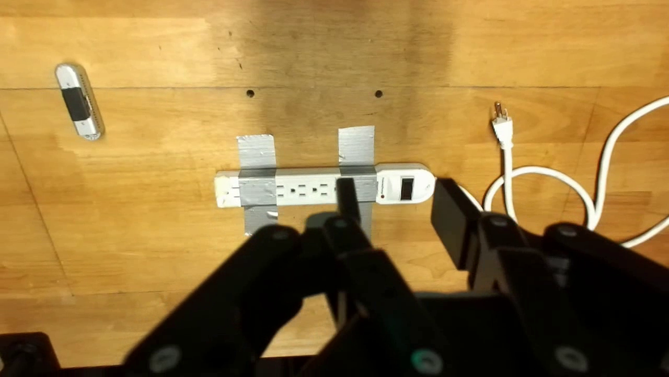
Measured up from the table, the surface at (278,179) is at 2.8 cm.
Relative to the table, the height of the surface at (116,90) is 0.0 cm.
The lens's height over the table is 49.7 cm.
